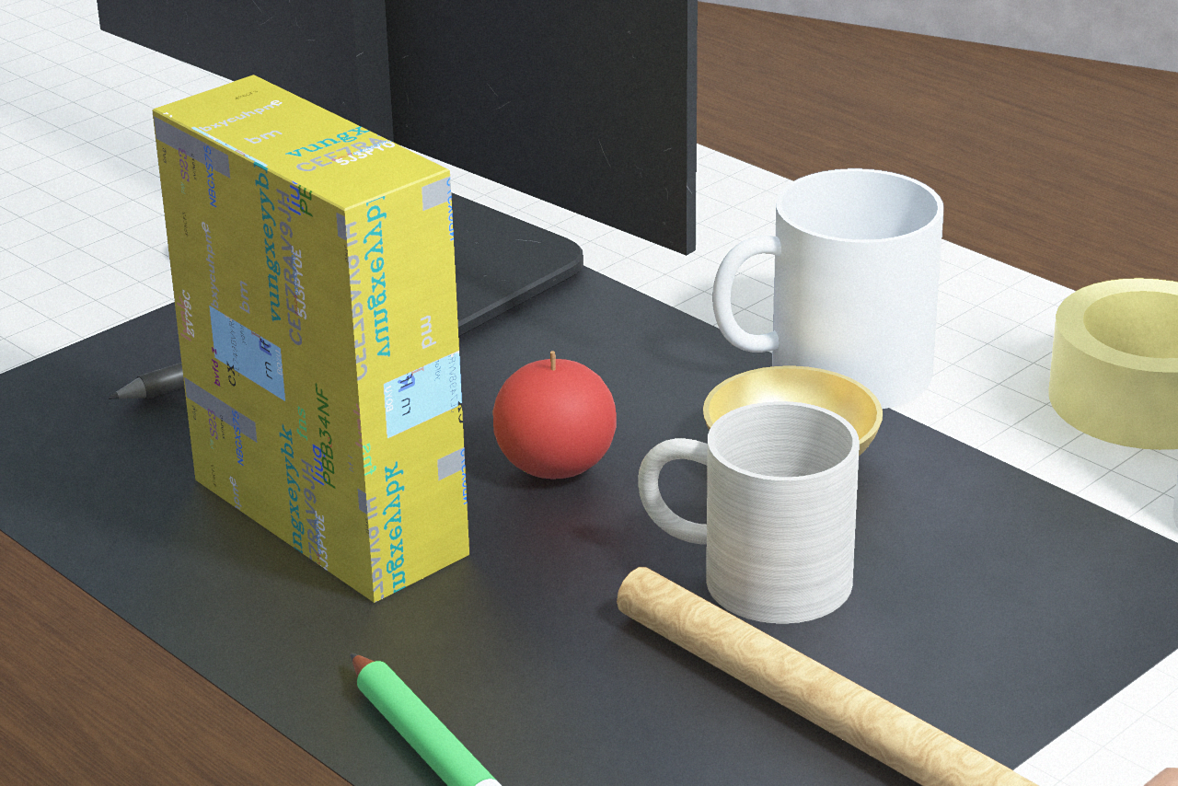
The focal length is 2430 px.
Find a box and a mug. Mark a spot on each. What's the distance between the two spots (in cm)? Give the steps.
Box: at (317, 329), depth ~ 113.5 cm
Mug: at (769, 520), depth ~ 114.0 cm
Gap in the image plane ~ 23.0 cm
Depth gap = 114.0 - 113.5 = 0.5 cm
Total distance = sqrt(gap in the image plane**2 + depth gap**2) = sqrt(23.0**2 + 0.5**2) = 23.0 cm
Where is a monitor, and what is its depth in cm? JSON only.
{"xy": [482, 107], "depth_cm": 137.7}
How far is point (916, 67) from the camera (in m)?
3.57
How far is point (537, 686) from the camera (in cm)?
113.0
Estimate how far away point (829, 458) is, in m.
1.19
